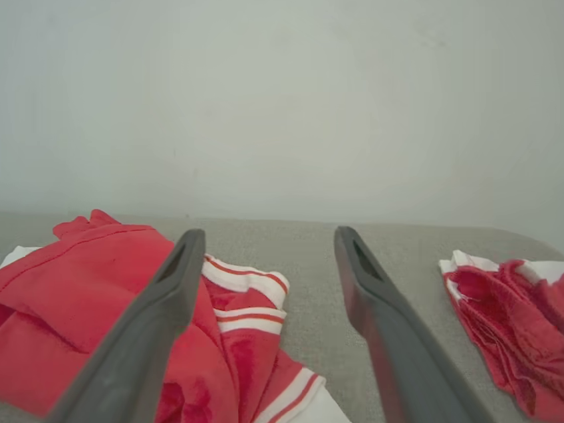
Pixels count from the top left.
The point at 357,315 appears at a camera distance of 9 cm.
Along the camera's viewing axis, the point at 555,334 is 19 cm out.
Relative to the point at 144,316, the point at 236,410 is further back by 9 cm.
The depth offset of the point at 554,96 relative to the point at 360,298 is 37 cm.
Seen from the camera, the point at 435,357 lies at a depth of 6 cm.
